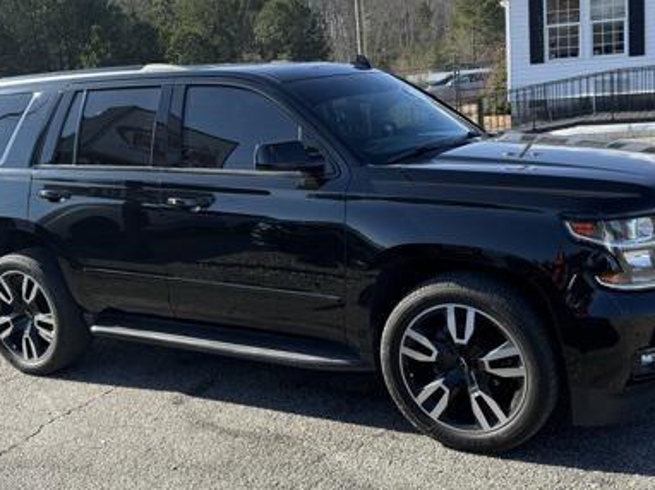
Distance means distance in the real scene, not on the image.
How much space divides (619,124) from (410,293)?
46.8ft

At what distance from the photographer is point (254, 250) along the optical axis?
4244 mm

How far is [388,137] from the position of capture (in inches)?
173

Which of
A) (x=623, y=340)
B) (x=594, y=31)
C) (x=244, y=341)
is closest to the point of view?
(x=623, y=340)

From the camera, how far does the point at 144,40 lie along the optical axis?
4794 cm

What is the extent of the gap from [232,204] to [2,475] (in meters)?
1.73

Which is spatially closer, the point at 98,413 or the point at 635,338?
the point at 635,338

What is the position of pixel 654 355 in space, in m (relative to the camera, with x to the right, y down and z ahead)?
(1.39, 0.47, 3.49)

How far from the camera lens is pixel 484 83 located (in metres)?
33.3

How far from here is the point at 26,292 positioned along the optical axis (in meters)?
5.22

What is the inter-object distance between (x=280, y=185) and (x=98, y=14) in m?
46.5

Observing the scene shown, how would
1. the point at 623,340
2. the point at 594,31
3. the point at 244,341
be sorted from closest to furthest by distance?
the point at 623,340
the point at 244,341
the point at 594,31

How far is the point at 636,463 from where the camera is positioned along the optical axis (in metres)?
3.61

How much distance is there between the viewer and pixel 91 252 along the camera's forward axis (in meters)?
4.87

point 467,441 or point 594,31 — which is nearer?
point 467,441

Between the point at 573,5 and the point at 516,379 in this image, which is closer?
the point at 516,379

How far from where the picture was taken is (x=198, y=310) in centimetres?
457

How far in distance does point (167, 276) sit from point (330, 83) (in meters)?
1.44

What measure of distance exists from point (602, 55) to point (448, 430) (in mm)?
16784

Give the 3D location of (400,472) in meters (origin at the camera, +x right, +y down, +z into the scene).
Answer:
(0.33, 1.02, 3.72)

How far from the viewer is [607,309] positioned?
344 cm

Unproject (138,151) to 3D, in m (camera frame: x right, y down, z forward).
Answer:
(-1.10, -0.54, 4.71)

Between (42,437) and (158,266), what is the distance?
1088 mm
